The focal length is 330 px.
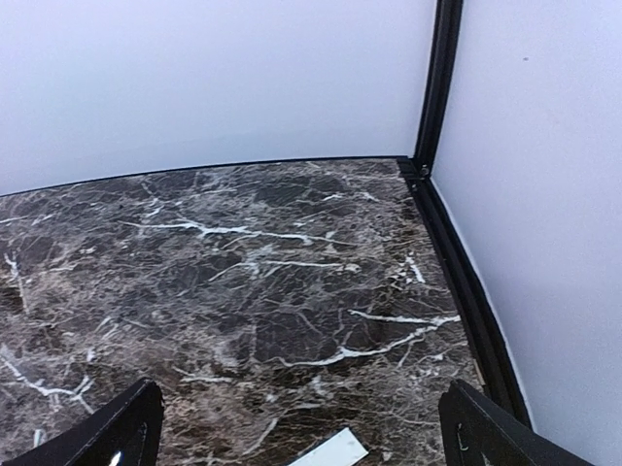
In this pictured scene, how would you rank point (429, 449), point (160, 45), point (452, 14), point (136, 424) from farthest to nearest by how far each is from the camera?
1. point (160, 45)
2. point (452, 14)
3. point (429, 449)
4. point (136, 424)

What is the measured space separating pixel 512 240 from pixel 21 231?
2.372ft

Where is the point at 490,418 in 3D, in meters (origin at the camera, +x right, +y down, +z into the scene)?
(0.047, 0.047, 0.066)

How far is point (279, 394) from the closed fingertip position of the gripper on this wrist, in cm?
19.6

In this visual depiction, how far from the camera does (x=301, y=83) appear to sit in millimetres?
463

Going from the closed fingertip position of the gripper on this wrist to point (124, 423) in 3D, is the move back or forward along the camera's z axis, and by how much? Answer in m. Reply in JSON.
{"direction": "back", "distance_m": 0.024}

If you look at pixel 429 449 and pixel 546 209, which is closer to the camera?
pixel 429 449

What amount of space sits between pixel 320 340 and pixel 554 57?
13.83 inches

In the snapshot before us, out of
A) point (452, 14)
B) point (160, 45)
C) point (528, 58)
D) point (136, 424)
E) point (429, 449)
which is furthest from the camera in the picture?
point (160, 45)

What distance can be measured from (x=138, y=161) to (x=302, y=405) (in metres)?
0.483

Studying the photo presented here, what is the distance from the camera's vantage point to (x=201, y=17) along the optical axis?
380 millimetres

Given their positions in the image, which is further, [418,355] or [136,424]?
[418,355]

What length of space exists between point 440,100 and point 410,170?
0.128 metres

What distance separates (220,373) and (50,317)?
23.5cm

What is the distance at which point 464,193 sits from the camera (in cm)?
43.9

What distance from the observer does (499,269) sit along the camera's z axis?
0.352 meters

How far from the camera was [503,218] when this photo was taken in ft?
1.118

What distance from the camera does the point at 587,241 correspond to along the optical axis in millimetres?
207

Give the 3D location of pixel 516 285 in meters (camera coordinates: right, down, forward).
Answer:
(0.239, 0.058, 0.315)

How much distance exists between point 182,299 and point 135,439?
0.276 meters

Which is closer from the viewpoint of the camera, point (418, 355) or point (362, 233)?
point (418, 355)

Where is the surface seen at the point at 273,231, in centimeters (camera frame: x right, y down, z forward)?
(-3.5, -0.3, 41.0)

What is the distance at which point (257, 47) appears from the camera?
418 mm

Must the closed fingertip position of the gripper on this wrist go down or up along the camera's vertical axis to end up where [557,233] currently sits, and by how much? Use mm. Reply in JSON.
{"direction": "up", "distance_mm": 52}

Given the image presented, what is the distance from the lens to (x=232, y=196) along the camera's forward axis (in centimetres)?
46.1

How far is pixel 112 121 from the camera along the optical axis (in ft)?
1.557

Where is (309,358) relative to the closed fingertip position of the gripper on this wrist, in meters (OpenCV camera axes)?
(0.007, 0.063, 0.199)
